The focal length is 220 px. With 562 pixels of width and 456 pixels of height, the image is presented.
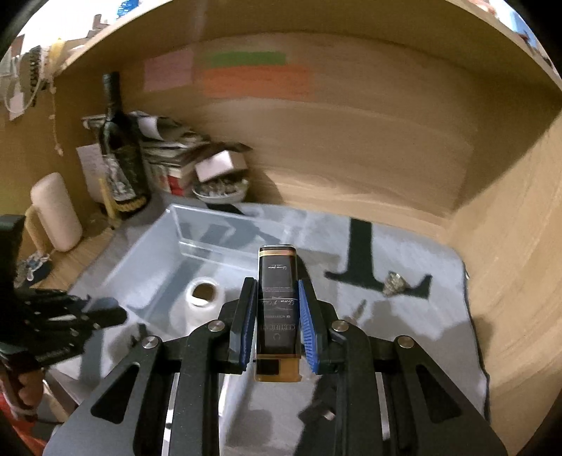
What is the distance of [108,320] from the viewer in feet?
0.463

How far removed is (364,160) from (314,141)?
0.315 feet

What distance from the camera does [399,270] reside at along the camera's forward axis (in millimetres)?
289

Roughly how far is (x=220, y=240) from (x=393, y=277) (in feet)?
0.770

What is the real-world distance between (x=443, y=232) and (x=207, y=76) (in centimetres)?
56.9

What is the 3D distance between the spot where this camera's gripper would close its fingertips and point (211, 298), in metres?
0.104

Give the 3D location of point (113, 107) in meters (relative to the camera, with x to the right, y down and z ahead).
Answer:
(-0.252, -0.196, 0.224)

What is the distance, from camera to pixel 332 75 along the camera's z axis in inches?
10.83

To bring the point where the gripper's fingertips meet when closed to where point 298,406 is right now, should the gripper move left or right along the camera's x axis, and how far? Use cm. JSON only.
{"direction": "right", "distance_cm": 2.1}

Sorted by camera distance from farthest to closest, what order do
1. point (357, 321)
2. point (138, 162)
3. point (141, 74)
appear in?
1. point (141, 74)
2. point (138, 162)
3. point (357, 321)

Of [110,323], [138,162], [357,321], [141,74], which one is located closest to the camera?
[110,323]

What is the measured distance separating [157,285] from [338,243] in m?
0.272

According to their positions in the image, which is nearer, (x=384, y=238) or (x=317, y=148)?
(x=384, y=238)

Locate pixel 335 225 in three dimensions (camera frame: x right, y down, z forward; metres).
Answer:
(0.104, -0.012, 0.361)

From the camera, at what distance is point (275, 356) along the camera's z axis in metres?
0.097

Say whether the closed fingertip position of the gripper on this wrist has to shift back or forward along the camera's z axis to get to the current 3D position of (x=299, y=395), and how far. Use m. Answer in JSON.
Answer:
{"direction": "forward", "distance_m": 0.033}

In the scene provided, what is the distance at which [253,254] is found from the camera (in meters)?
0.284

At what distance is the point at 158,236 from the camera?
0.245 metres

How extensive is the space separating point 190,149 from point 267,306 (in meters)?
0.330

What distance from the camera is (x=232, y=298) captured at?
248 millimetres

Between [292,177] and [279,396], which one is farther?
[292,177]

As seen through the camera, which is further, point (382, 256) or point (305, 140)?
point (305, 140)

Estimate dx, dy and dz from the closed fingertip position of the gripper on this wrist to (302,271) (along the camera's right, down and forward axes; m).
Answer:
(0.036, 0.015, 0.159)

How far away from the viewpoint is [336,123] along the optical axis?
32.6 centimetres

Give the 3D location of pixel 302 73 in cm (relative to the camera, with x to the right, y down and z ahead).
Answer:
(4.5, -26.4, 28.7)

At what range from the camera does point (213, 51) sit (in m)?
0.287

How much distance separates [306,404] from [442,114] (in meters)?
0.449
